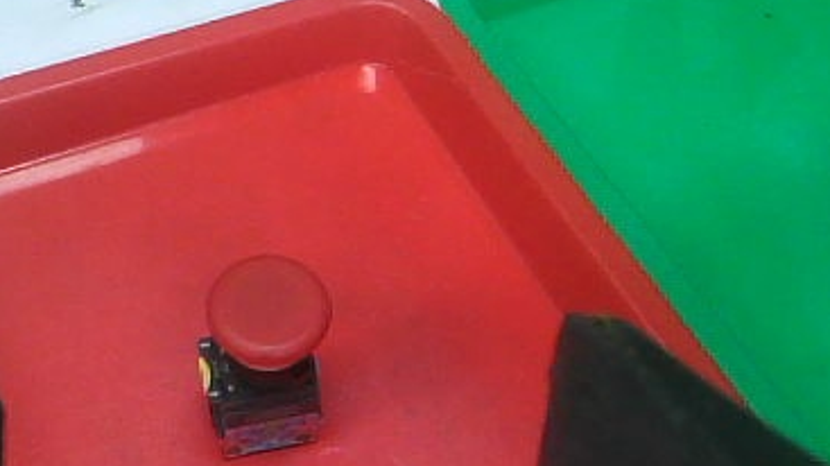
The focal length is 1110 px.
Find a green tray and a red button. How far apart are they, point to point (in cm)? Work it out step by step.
Green tray: at (761, 59), depth ≈ 52.9 cm
Red button: at (267, 308), depth ≈ 33.7 cm
Offset in the image plane ≈ 24.7 cm
Depth offset = 52.9 − 33.7 = 19.2 cm
Straight-line distance = √(offset in the image plane² + depth offset²) = √(24.7² + 19.2²) = 31.3 cm
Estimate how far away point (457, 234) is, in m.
0.452
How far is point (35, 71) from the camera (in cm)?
45.9
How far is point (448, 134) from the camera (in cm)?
47.6
